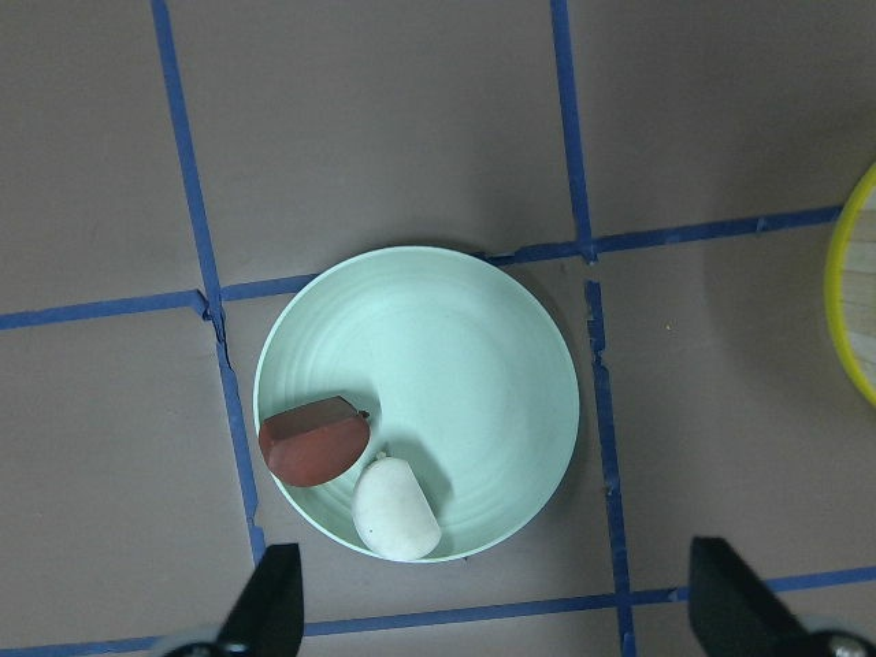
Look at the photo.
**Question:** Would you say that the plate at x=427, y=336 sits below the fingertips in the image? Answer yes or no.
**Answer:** No.

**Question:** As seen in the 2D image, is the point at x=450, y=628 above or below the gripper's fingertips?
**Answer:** Below.

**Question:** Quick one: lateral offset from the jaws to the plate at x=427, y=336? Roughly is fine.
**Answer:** 2 cm to the left.

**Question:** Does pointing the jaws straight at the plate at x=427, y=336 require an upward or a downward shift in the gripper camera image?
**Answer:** Up.

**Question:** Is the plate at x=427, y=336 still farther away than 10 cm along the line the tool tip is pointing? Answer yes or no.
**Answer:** Yes.

